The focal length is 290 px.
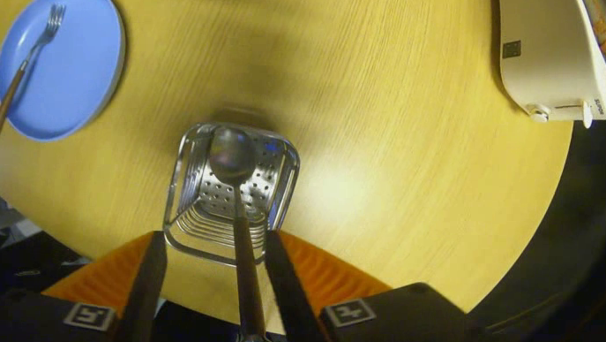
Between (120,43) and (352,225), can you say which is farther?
(352,225)

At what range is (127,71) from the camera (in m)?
0.24

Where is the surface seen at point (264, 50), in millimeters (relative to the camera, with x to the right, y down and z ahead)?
(-32, -129, 250)

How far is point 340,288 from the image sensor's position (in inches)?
4.02

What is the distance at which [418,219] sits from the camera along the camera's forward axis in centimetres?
29.7

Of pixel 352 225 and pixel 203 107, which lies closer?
pixel 203 107

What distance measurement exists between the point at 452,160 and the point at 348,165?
125 mm

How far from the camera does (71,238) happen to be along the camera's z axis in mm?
274

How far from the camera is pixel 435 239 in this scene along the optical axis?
1.000 feet

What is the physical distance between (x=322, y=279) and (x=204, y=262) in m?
0.22

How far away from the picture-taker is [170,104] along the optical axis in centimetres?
24.9

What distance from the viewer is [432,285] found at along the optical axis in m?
0.32

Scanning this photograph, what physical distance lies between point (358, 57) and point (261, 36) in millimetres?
98

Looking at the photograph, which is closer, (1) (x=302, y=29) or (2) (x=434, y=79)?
(1) (x=302, y=29)

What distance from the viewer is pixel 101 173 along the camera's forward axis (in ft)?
0.84

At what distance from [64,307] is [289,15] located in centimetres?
30.2

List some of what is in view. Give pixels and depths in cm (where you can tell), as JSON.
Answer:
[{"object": "wire cutlery holder", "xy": [210, 221]}, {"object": "spoon", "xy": [235, 159]}, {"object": "fork", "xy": [15, 85], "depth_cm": 19.2}, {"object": "blue plate", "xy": [78, 79], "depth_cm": 22.7}]

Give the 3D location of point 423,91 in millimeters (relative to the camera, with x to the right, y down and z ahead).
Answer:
(132, -86, 275)
